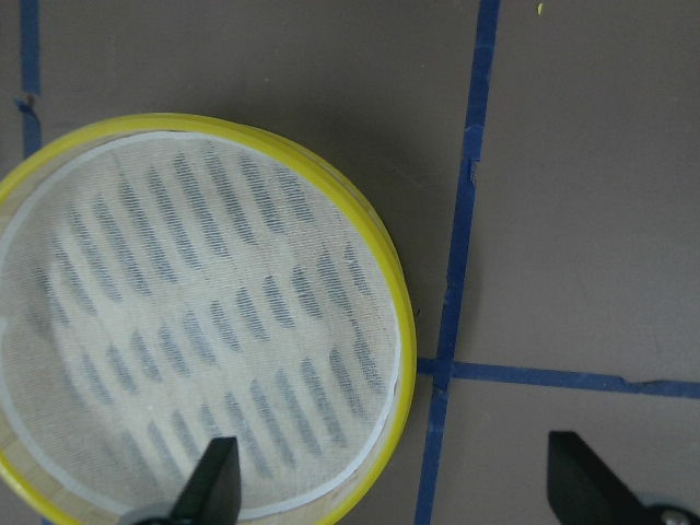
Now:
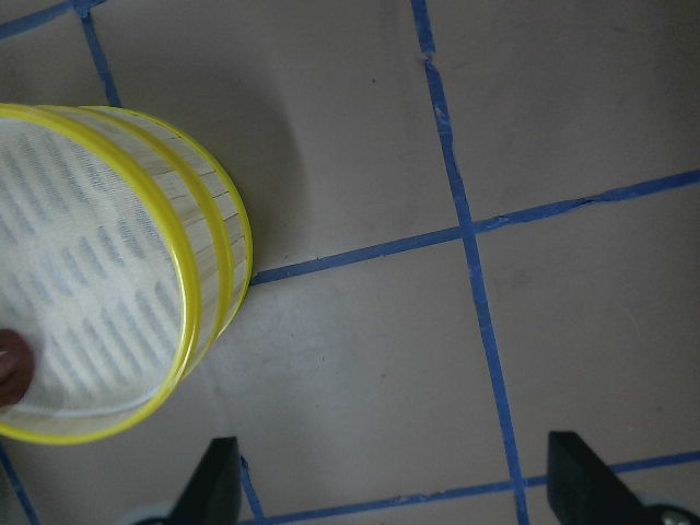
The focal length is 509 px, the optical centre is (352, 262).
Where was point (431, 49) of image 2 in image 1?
[35, 91]
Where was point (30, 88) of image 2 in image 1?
out of view
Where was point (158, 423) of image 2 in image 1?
out of view
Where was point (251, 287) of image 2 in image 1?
out of view
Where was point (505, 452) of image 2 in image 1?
out of view
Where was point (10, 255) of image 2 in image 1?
out of view
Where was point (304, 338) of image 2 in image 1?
out of view
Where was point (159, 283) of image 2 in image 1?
out of view
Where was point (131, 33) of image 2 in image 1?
out of view
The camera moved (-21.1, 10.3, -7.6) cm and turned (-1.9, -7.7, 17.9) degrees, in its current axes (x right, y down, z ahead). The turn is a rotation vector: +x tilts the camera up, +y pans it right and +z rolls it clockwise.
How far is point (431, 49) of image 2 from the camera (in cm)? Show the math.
In image 1: (35, 91)
Lens distortion: small
With the camera's turn undone = (35, 91) rotated by (1.9, 7.7, -17.9) degrees = (84, 175)
Shift in x = 84 − 431 = -347 px
Pixels from centre = 84 − 352 = -268 px
Depth = (focal length × move right − pixels from centre × move ahead) / shift = (509 × (-21.1) − (-268) × (-7.6)) / (-347) = (-10739.9 − 2036.8) / (-347) = -12776.7 / (-347) = 36.8 cm
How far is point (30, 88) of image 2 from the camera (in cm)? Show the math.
In image 1: out of view, so can't triangulate
Estimated depth ≈ 40.3 cm
